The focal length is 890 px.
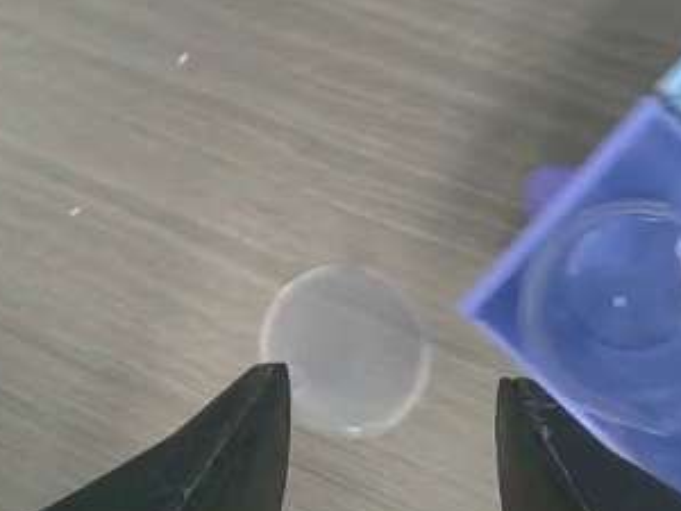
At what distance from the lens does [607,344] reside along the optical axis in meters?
0.26

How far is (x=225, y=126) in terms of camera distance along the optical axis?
331 millimetres

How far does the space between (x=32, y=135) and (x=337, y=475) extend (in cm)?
17.6

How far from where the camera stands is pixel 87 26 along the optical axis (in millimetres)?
345

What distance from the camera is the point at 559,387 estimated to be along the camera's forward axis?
0.23 metres

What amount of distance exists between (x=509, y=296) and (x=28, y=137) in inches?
8.31

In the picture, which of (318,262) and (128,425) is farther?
(128,425)

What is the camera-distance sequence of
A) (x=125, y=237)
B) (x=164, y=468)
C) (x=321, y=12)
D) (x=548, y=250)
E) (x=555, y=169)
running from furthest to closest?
(x=125, y=237) > (x=321, y=12) > (x=555, y=169) > (x=548, y=250) > (x=164, y=468)

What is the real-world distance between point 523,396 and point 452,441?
0.19 meters

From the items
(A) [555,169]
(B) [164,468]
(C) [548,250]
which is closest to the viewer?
(B) [164,468]

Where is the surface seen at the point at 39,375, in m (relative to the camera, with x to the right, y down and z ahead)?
(-0.119, 0.048, 0.361)

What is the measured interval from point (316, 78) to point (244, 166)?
4.2 cm

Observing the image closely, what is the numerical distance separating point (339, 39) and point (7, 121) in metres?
0.14

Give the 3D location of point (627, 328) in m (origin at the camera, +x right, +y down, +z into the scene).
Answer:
(0.087, 0.022, 0.264)

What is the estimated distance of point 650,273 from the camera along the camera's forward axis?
274 millimetres

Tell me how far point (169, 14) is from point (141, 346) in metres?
0.12

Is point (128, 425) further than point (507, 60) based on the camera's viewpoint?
Yes

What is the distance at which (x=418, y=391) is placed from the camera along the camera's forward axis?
1.038ft

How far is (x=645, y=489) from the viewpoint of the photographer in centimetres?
9.1

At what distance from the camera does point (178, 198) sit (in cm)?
33.9

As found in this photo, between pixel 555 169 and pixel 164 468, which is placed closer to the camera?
pixel 164 468

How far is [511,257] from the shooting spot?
0.755 ft

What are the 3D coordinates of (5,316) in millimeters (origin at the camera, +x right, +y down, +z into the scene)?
(-133, 25, 364)
